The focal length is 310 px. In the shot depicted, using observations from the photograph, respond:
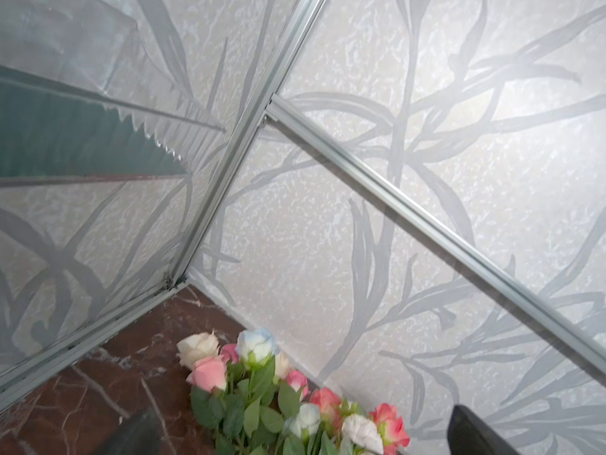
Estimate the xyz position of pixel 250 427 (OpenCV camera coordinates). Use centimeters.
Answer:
(-7.8, 27.8, 44.8)

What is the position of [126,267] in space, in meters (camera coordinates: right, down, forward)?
(-0.307, 0.067, 0.536)

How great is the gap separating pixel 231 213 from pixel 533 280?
22.99 inches

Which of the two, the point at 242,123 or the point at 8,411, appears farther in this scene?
the point at 242,123

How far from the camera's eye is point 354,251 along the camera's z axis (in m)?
0.62

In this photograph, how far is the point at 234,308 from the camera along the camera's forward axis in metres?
0.70

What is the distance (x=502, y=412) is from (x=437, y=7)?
2.308 feet

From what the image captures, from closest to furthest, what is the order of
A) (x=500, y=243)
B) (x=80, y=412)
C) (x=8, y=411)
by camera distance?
(x=8, y=411)
(x=80, y=412)
(x=500, y=243)

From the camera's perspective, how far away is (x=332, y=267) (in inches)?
24.96

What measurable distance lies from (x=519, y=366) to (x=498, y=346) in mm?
55

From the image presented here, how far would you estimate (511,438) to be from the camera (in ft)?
2.02

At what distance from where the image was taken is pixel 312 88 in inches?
22.51

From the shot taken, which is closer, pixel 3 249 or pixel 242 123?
pixel 3 249

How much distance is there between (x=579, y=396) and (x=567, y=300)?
183 millimetres

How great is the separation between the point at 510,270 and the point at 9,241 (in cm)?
71.2

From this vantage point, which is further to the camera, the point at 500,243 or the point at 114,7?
the point at 500,243

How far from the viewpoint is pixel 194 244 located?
66.5 centimetres

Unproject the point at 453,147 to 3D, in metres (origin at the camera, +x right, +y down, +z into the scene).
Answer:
(0.256, -0.125, 0.540)

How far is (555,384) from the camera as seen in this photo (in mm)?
574

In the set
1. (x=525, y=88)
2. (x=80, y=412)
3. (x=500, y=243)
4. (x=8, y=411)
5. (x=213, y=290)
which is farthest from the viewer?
(x=213, y=290)

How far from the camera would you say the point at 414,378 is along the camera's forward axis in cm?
63.9

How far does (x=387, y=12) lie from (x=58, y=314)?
663 millimetres

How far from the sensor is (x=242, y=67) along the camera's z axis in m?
0.49
